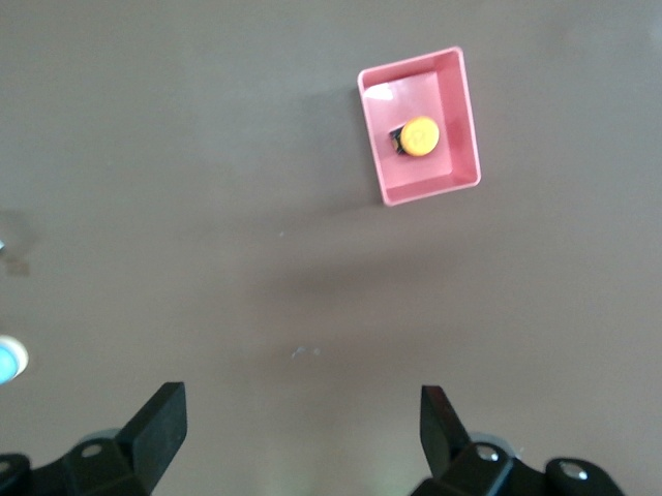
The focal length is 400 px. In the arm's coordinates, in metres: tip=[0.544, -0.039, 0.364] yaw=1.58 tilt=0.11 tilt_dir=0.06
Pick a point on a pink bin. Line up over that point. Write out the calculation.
Pink bin: pixel (426, 85)
Spot straight below the gripper: (320, 231)
Gap right in the image: about 0.131 m
Gap up in the image: about 0.178 m
Image right, in the arm's axes = (cos(yaw), sin(yaw)) = (cos(1.58), sin(1.58)) = (-0.009, 1.000)
Image up, in the arm's axes = (-sin(yaw), cos(yaw)) = (-1.000, -0.009)
Move = gap right * image right + gap up * image up = 0.131 * (-0.009, 1.000) + 0.178 * (-1.000, -0.009) = (-0.179, 0.129) m
New position = tip + move = (0.544, -0.039) + (-0.179, 0.129) = (0.365, 0.090) m
Distance to move = sqrt((-0.179)^2 + 0.129^2) = 0.221 m
Already lined up (within 0.02 m)? 0.221 >= 0.02, so no
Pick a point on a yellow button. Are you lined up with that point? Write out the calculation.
Yellow button: pixel (419, 138)
Spot straight below the gripper: (320, 231)
Gap right in the image: about 0.106 m
Gap up in the image: about 0.112 m
Image right, in the arm's axes = (cos(yaw), sin(yaw)) = (cos(1.58), sin(1.58)) = (-0.009, 1.000)
Image up, in the arm's axes = (-sin(yaw), cos(yaw)) = (-1.000, -0.009)
Move = gap right * image right + gap up * image up = 0.106 * (-0.009, 1.000) + 0.112 * (-1.000, -0.009) = (-0.113, 0.105) m
New position = tip + move = (0.544, -0.039) + (-0.113, 0.105) = (0.431, 0.066) m
Distance to move = sqrt((-0.113)^2 + 0.105^2) = 0.154 m
Lined up (within 0.02 m)? 0.154 >= 0.02, so no
